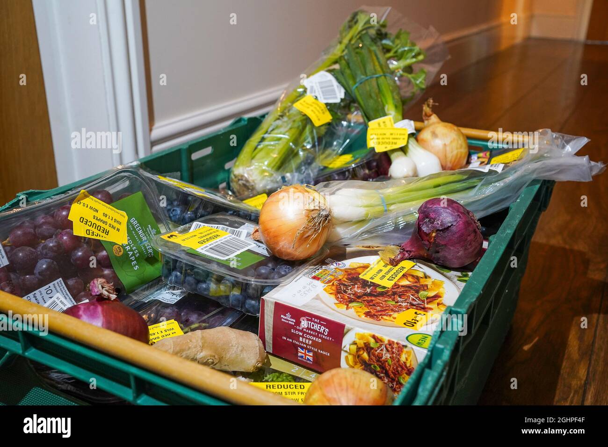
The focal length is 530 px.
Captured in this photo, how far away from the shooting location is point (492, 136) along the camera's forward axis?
3.81ft

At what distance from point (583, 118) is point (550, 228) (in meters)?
1.30

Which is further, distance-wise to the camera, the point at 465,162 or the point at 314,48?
the point at 314,48

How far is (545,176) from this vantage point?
0.89m

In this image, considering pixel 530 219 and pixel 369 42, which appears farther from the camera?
pixel 369 42

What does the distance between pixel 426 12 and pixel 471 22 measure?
0.94 metres

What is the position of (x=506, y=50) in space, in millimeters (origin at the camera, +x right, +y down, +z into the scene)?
(1664, -1421, 4379)

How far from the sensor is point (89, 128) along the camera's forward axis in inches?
47.0

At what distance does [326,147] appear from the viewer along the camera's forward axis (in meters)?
1.23

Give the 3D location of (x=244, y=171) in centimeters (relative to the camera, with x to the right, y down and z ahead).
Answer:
(-12, -11, 111)

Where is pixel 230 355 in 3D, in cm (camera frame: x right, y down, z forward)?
(-9, 16, 64)

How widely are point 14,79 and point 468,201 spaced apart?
0.96 metres

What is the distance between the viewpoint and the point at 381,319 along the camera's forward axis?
2.06 ft

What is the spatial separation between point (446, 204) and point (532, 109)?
2245 millimetres

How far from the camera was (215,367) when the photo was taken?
2.07 ft

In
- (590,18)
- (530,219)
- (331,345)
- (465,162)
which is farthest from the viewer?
(590,18)

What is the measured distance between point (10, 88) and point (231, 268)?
753 millimetres

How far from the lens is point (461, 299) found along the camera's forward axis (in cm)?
54

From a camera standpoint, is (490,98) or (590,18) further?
(590,18)

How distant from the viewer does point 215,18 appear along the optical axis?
4.28 feet

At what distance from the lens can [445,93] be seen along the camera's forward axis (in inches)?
117

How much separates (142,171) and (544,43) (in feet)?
16.6
